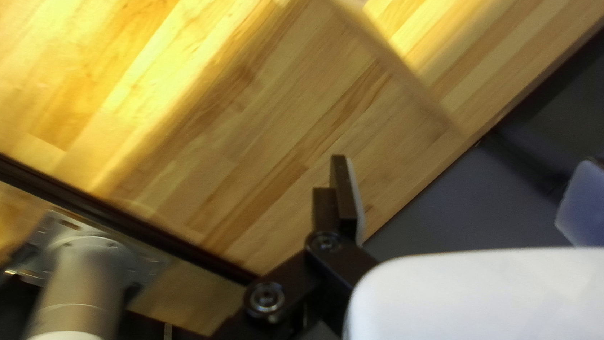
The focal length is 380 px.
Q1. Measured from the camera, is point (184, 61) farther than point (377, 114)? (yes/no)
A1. no

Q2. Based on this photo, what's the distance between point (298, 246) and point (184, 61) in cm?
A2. 35.7

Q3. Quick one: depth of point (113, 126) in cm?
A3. 46.6

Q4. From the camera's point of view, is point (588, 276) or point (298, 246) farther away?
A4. point (298, 246)

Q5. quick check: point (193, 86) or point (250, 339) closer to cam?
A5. point (250, 339)

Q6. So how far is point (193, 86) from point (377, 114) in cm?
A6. 26.5

